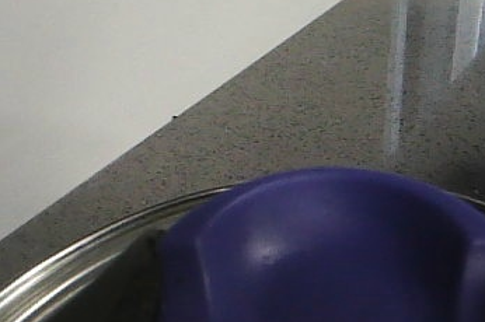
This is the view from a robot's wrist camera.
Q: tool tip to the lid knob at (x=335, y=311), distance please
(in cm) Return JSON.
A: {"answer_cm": 1.0}
